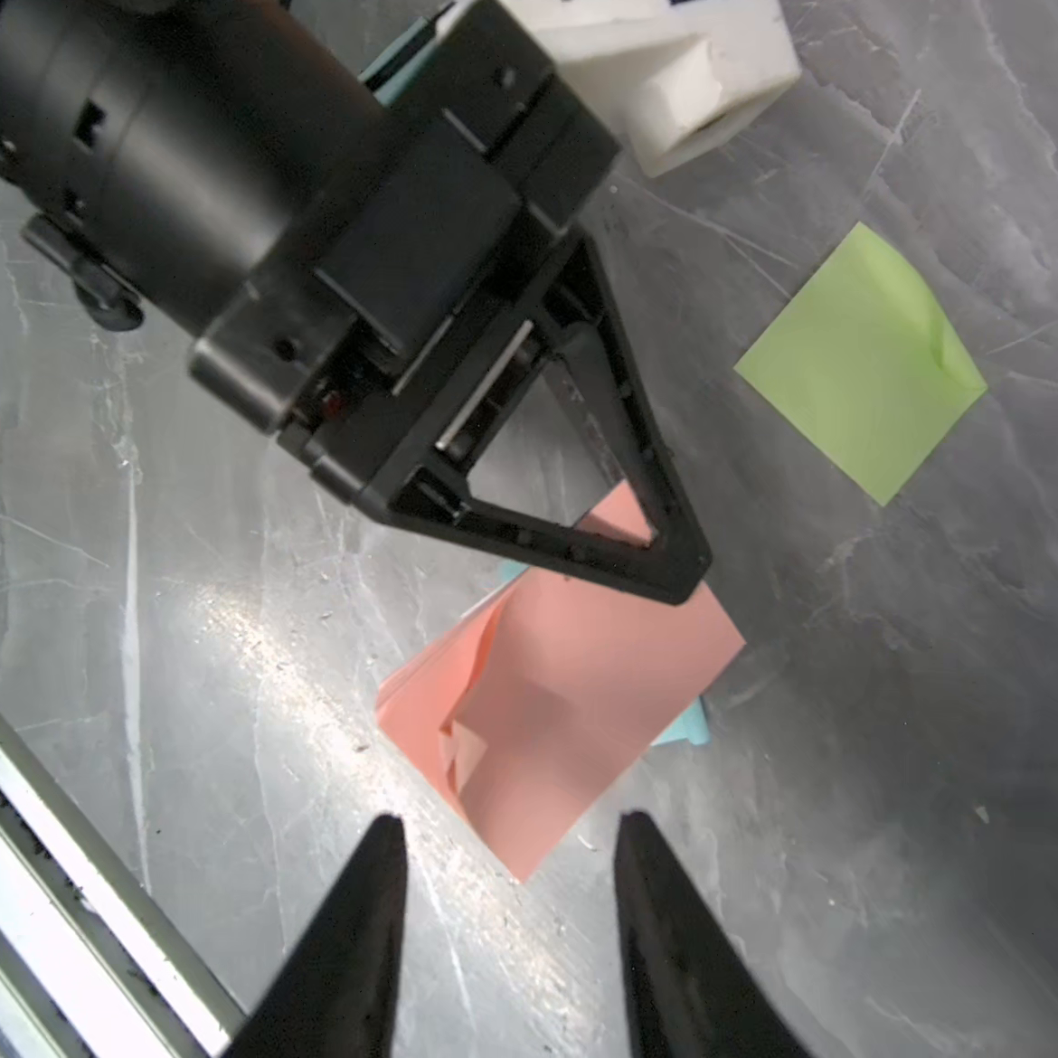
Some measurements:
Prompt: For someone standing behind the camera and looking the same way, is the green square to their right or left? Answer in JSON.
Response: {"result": "right"}

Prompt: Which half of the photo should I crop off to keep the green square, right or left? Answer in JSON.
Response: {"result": "left"}

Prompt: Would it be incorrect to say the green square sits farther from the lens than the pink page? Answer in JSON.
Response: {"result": "no"}

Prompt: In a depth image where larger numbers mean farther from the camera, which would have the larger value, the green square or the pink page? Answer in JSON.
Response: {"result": "the green square"}

